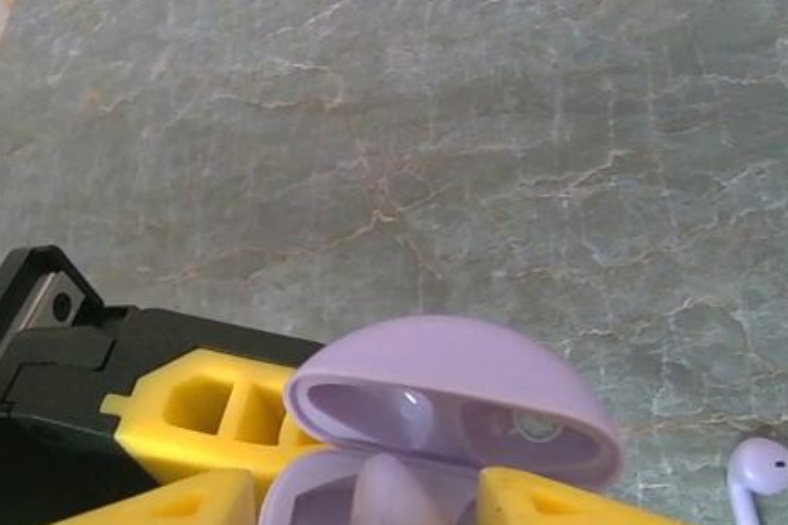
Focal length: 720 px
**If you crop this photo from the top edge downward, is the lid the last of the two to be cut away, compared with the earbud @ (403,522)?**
no

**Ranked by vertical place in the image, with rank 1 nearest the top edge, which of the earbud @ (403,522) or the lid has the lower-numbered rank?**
the lid

